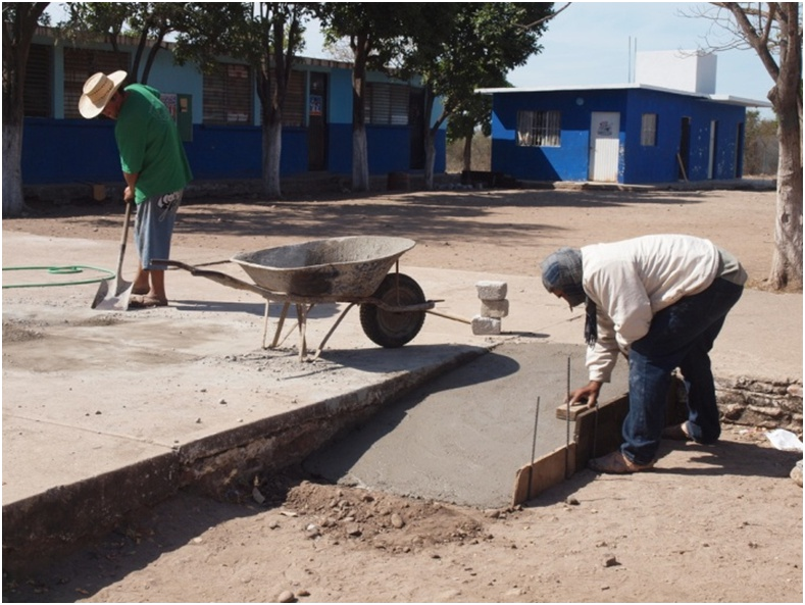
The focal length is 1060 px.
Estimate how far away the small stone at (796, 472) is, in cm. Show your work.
Edges: (800, 459), (800, 488)
Physical size ≈ 15.0 cm
Size in pixels = 488 - 459 = 29 px
Distance from the camera = focal length · physical size / size in pixels = 1060 · 15.0 / 29 = 548.3 cm
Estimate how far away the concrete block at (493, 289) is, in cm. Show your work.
Edges: (476, 289), (507, 289)
Physical size ≈ 23.6 cm
Size in pixels = 507 - 476 = 31 px
Distance from the camera = focal length · physical size / size in pixels = 1060 · 23.6 / 31 = 807.0 cm
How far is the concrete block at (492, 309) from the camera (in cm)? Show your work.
Edges: (480, 309), (508, 309)
Physical size ≈ 21.5 cm
Size in pixels = 508 - 480 = 28 px
Distance from the camera = focal length · physical size / size in pixels = 1060 · 21.5 / 28 = 813.9 cm
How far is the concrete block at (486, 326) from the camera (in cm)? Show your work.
Edges: (470, 325), (501, 325)
Physical size ≈ 22.8 cm
Size in pixels = 501 - 470 = 31 px
Distance from the camera = focal length · physical size / size in pixels = 1060 · 22.8 / 31 = 779.6 cm
